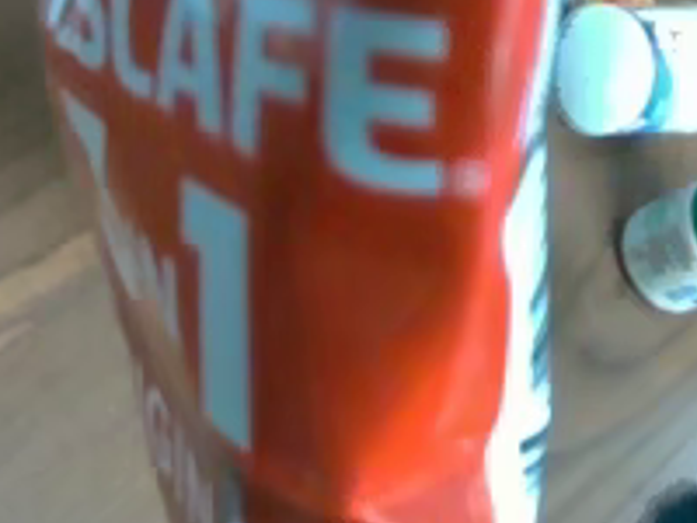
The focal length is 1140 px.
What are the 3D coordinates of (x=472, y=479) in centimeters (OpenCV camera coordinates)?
(0.7, 1.2, 6.1)

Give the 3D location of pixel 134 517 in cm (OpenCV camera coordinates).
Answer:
(-8.8, 10.6, 47.9)

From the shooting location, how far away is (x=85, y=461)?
47.5 cm

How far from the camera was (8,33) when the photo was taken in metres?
0.51

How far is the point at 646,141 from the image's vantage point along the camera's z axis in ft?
2.32

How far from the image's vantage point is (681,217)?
2.053 feet

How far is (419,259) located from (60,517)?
0.44 meters

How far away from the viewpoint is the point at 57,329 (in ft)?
1.59

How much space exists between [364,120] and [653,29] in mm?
610

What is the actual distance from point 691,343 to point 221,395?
0.65 meters

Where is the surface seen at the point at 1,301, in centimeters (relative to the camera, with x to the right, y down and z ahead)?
(-14.4, 1.6, 47.7)

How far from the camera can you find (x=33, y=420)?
18.48 inches

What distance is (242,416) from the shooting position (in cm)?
6.2

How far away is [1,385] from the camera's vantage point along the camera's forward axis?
46.7 centimetres

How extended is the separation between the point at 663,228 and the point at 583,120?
3.15 inches

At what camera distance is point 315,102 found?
2.19 inches
